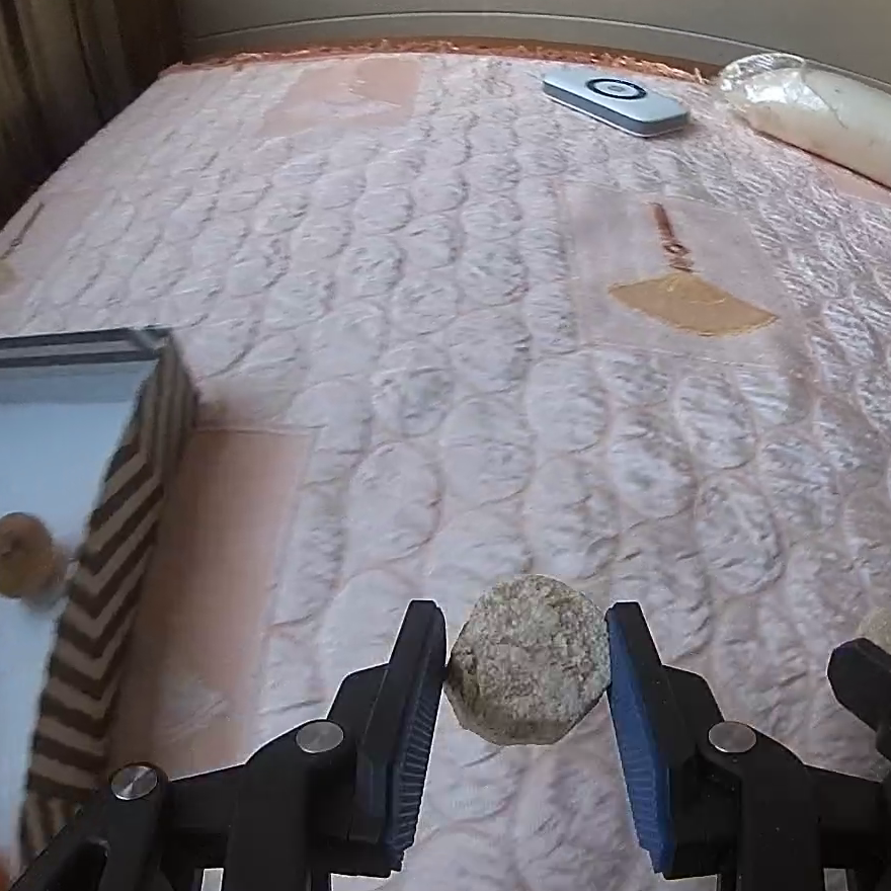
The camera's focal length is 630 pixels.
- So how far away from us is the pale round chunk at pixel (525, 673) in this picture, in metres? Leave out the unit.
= 0.107
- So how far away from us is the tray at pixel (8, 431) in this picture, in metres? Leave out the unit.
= 0.189
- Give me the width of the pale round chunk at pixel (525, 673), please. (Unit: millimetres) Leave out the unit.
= 28
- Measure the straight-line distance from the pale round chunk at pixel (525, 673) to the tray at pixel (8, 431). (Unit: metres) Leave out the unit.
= 0.229
